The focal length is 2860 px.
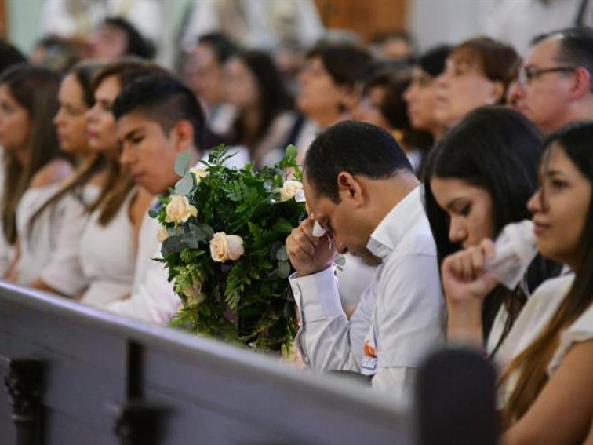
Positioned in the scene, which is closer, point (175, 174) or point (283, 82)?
point (175, 174)

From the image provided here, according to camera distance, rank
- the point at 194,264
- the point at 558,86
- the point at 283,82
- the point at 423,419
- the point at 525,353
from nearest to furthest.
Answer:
1. the point at 423,419
2. the point at 525,353
3. the point at 194,264
4. the point at 558,86
5. the point at 283,82

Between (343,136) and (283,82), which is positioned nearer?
(343,136)

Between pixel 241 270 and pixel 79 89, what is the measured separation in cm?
393

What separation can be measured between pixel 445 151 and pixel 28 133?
5.42 m

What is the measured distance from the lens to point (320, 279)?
6.34 m

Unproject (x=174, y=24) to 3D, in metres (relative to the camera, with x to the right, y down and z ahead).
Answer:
(-0.99, -1.61, 23.22)

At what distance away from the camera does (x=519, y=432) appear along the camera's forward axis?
4.98 metres

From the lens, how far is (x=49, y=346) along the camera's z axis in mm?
5663

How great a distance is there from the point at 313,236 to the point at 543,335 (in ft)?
3.85

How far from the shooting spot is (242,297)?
6.44 m

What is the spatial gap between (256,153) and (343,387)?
11224mm

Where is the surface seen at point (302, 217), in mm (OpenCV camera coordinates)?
(14, -13, 6664)

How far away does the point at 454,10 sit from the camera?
22.3 metres

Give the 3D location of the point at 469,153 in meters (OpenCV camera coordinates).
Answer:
(0.35, -0.14, 5.79)

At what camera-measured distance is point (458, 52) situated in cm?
963

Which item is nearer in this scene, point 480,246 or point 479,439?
point 479,439

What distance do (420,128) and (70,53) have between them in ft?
21.7

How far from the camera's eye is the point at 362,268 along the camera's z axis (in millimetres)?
9821

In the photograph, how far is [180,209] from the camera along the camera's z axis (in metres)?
6.45

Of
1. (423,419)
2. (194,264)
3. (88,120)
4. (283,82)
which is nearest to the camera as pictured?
(423,419)

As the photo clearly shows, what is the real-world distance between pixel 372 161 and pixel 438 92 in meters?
3.58

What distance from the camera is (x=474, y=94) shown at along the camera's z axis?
376 inches
